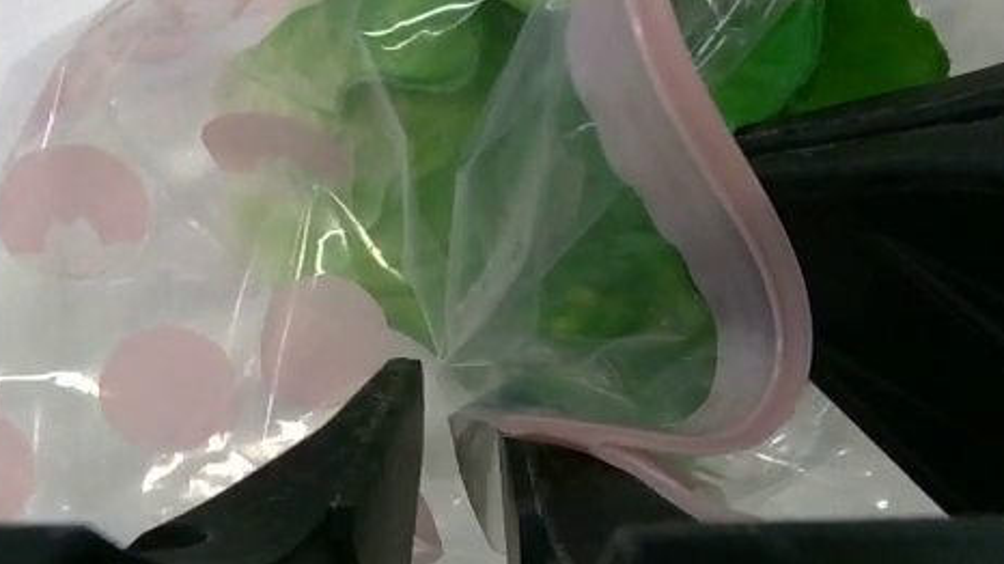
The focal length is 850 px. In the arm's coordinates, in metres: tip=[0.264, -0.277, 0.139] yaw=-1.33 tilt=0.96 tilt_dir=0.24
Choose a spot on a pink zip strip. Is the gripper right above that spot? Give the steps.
Pink zip strip: at (744, 231)
Where the gripper would land: (473, 364)
Gap right in the picture ~ 0.035 m
Gap up in the picture ~ 0.018 m
Picture right, in the arm's axes = (cos(yaw), sin(yaw)) = (cos(-1.33), sin(-1.33)) = (0.238, -0.971)
Picture up, in the arm's axes = (-sin(yaw), cos(yaw)) = (0.971, 0.238)
Move = gap right * picture right + gap up * picture up = 0.035 * (0.238, -0.971) + 0.018 * (0.971, 0.238) = (0.026, -0.030) m
New position = tip + move = (0.264, -0.277) + (0.026, -0.030) = (0.290, -0.307) m
Distance to move = sqrt(0.026**2 + (-0.030)**2) = 0.040 m
Lined up (within 0.02 m)? 0.040 >= 0.02, so no
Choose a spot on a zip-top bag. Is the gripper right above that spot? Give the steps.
Zip-top bag: at (184, 252)
Where the gripper would land: (473, 364)
Gap right in the picture ~ -0.087 m
Gap up in the picture ~ 0.034 m
Picture right, in the arm's axes = (cos(yaw), sin(yaw)) = (cos(-1.33), sin(-1.33)) = (0.238, -0.971)
Picture up, in the arm's axes = (-sin(yaw), cos(yaw)) = (0.971, 0.238)
Move = gap right * picture right + gap up * picture up = -0.087 * (0.238, -0.971) + 0.034 * (0.971, 0.238) = (0.012, 0.093) m
New position = tip + move = (0.264, -0.277) + (0.012, 0.093) = (0.276, -0.184) m
Distance to move = sqrt(0.012**2 + 0.093**2) = 0.094 m
Lined up (within 0.02 m)? 0.094 >= 0.02, so no
